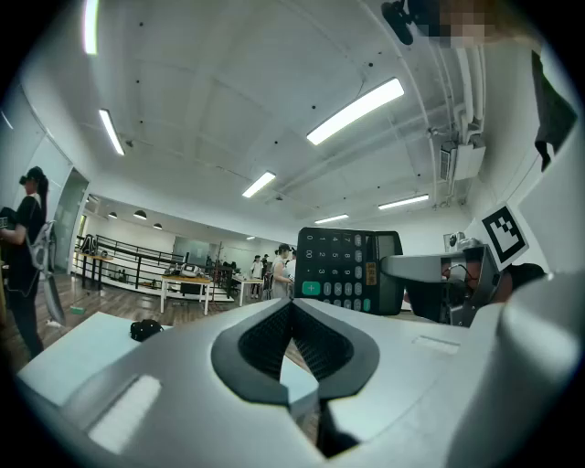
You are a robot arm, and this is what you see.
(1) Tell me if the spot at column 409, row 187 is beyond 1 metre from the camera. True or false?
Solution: true
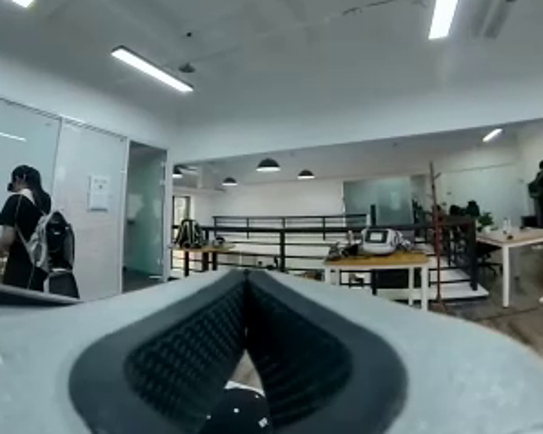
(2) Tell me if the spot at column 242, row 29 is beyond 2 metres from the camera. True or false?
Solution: true
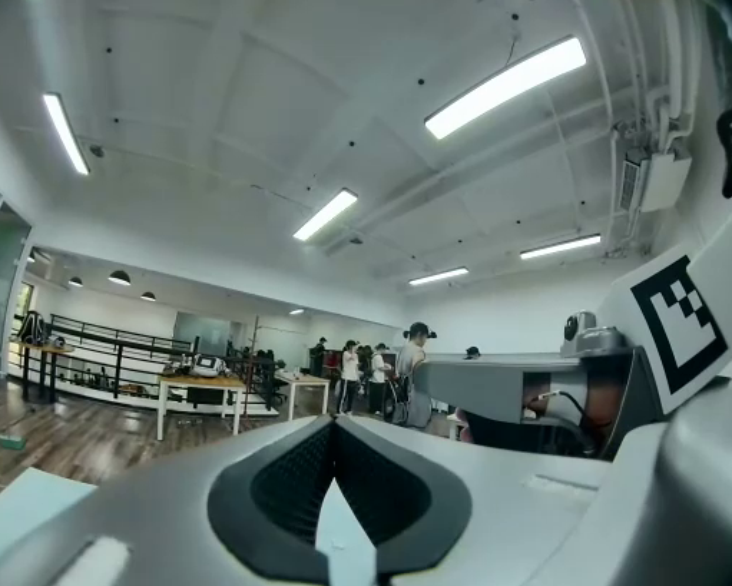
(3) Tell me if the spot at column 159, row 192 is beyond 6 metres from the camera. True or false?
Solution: false
